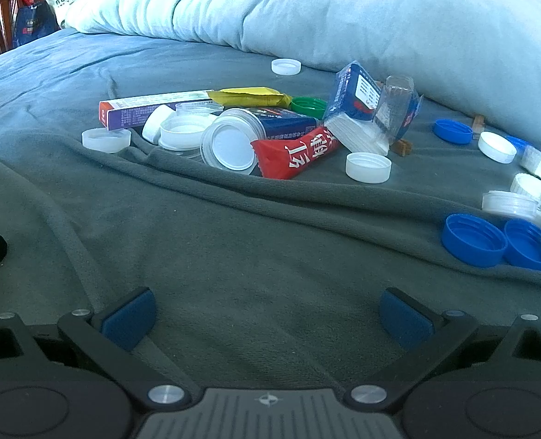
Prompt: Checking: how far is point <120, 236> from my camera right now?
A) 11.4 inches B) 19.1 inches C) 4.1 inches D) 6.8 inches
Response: D

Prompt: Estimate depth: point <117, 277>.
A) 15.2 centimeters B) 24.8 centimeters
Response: A

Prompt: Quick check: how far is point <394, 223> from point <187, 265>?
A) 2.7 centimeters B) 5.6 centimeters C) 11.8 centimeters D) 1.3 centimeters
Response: C

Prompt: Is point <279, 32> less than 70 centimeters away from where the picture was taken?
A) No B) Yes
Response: B

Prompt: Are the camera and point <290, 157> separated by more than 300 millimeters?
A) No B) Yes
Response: A

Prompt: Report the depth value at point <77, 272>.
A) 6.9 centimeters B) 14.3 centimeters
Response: B

